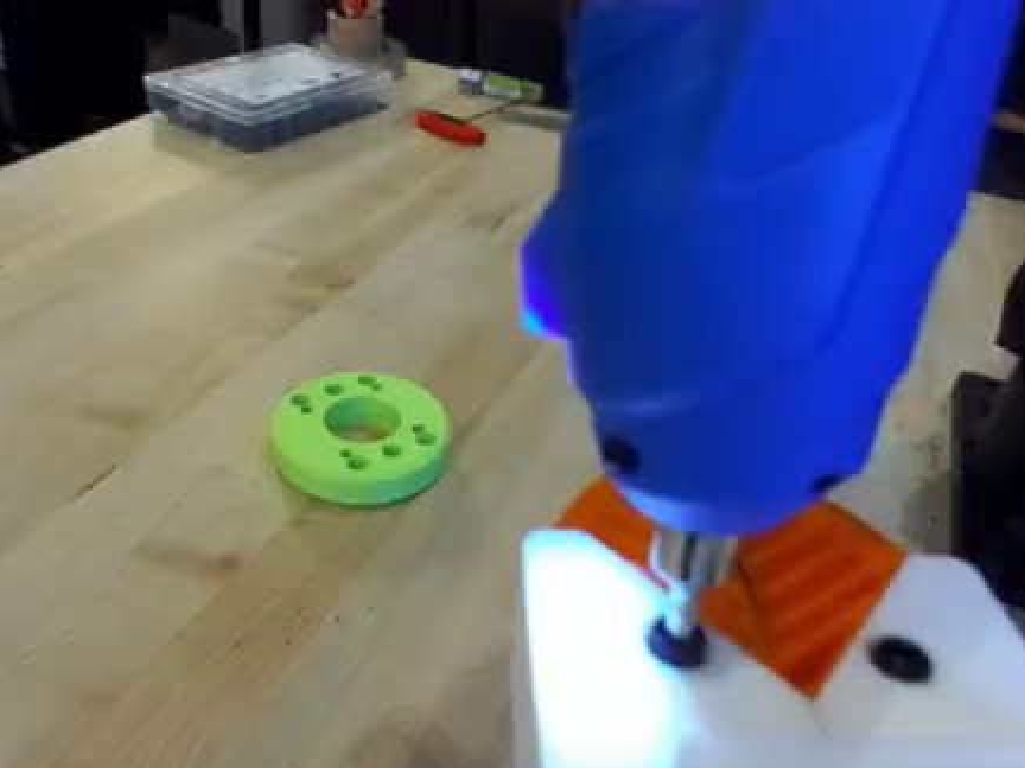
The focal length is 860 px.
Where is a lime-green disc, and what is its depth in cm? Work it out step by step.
Position in the image: (357, 425)
Edge pixels: (271, 438), (449, 438)
Size in the image = 449 - 271 = 178 px
Real size ≈ 8.6 cm
Depth = focal length * real size / size in the image = 860 * 8.6 / 178 = 41.6 cm
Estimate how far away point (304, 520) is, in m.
0.400
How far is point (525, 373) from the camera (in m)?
0.518
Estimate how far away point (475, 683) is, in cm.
33.9
